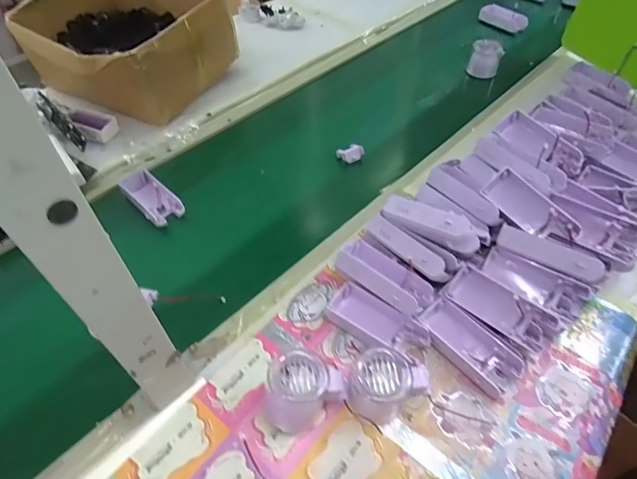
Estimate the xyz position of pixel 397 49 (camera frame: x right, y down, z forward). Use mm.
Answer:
(266, -640, 1436)

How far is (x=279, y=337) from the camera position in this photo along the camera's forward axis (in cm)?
46.5

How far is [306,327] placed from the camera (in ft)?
1.558

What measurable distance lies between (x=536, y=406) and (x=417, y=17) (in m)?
0.908

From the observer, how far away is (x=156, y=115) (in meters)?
0.698

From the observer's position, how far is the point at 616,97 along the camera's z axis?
0.725 metres

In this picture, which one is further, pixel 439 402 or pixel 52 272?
pixel 439 402

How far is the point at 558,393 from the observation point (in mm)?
432

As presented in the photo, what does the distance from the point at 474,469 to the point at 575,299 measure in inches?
8.60

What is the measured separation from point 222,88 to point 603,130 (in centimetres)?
61.8

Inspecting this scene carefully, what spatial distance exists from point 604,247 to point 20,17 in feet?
3.216

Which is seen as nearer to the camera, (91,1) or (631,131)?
(631,131)

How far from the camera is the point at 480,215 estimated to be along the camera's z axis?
0.496m

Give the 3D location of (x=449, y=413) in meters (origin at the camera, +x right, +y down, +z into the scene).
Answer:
(0.129, 0.171, 0.420)

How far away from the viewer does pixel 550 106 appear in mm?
636

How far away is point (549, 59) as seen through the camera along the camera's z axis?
879 millimetres

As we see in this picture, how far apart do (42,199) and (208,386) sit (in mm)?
269

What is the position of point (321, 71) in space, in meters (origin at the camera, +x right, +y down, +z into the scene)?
(0.006, -0.342, 0.870)

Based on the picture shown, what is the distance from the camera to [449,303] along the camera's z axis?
1.544ft

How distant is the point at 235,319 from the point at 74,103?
486 millimetres

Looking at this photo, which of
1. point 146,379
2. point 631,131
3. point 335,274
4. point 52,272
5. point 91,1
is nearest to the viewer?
point 52,272

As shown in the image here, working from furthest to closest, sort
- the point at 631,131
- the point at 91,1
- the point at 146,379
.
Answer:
the point at 91,1 → the point at 631,131 → the point at 146,379

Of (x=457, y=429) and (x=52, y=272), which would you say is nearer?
(x=52, y=272)
